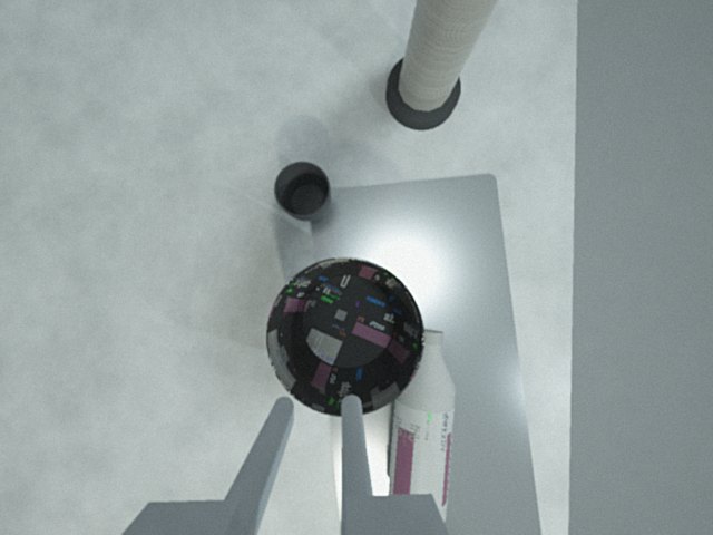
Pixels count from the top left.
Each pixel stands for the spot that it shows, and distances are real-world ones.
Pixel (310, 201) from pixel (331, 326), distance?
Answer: approximately 15.4 centimetres
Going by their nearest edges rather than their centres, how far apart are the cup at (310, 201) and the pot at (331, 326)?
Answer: approximately 5.7 centimetres
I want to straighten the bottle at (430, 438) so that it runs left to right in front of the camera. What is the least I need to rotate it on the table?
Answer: approximately 85 degrees
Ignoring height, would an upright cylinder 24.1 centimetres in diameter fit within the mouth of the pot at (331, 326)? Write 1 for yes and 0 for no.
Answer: 0
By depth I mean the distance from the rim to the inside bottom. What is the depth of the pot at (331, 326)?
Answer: approximately 10.6 centimetres
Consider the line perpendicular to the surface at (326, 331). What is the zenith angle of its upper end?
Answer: approximately 0 degrees
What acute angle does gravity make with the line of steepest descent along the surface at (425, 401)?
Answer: approximately 77 degrees
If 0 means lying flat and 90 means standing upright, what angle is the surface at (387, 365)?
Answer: approximately 80 degrees
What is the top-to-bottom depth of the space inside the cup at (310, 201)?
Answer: approximately 5.2 centimetres
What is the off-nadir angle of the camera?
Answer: approximately 3 degrees
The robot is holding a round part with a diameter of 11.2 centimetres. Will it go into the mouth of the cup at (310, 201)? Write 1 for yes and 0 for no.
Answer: 0
